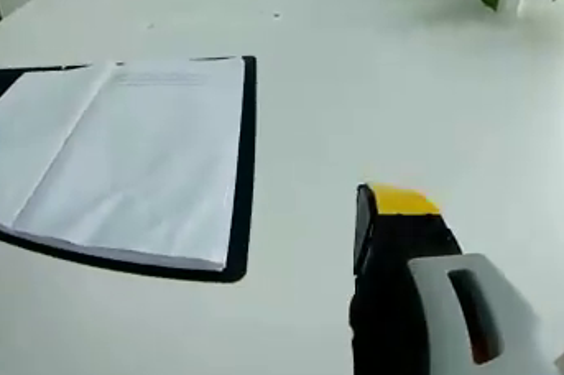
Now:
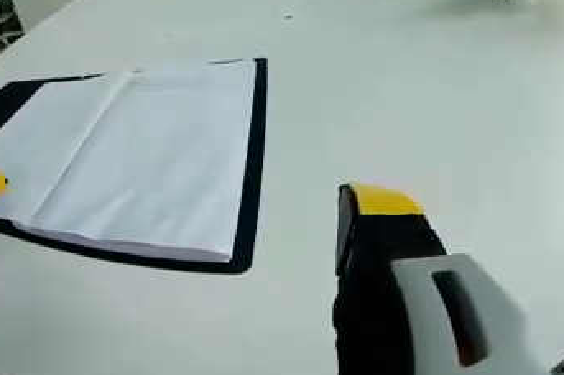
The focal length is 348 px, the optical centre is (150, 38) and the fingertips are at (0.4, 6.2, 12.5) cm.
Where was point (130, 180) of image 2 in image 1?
[118, 181]
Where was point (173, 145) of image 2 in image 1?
[162, 145]
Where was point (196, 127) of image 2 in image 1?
[185, 127]
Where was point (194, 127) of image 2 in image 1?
[184, 127]
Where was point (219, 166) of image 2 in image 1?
[211, 170]
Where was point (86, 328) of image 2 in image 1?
[77, 336]
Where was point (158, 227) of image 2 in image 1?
[150, 234]
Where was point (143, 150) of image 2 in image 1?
[131, 150]
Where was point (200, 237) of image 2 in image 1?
[193, 245]
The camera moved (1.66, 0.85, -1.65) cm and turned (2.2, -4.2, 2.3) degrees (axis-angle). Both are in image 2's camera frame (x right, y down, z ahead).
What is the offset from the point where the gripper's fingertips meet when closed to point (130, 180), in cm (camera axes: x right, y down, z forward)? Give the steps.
Match in image 1: (118, 181)
Lens distortion: small
Corrected for the turn = (118, 181) rotated by (-2.2, 4.2, -2.3) degrees = (149, 197)
Parallax in x = 149 - 130 = 19 px
Pixels from centre = 149 - 150 = -1 px
Depth = (focal length * move right - pixels from centre * move ahead) / parallax = (348 * 1.66 - (-1) * (-1.65)) / 19 = (577.68 - 1.65) / 19 = 576.03 / 19 = 30.3 cm
Right of the camera ~ -1.9 cm
Down from the camera ~ 13.2 cm
From the fingertips = (right, down, depth) - fingertips = (-1.9, 13.2, 30.3) - (0.4, 6.2, 12.5) = (-2.3, 7.0, 17.8) cm
Between the fingers? no
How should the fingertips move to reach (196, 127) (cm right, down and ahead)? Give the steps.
Match in image 1: (185, 127)
Lens distortion: small
Corrected for the turn = (185, 127) rotated by (-2.2, 4.2, -2.3) degrees = (215, 140)
Parallax in x = 215 - 196 = 19 px
Pixels from centre = 215 - 150 = 65 px
Depth = (focal length * move right - pixels from centre * move ahead) / parallax = (348 * 1.66 - 65 * (-1.65)) / 19 = (577.68 - (-107.25)) / 19 = 684.93 / 19 = 36.0 cm
Right of the camera ~ 4.9 cm
Down from the camera ~ 9.6 cm
From the fingertips = (right, down, depth) - fingertips = (4.9, 9.6, 36.0) - (0.4, 6.2, 12.5) = (4.5, 3.4, 23.5) cm
Between the fingers? no
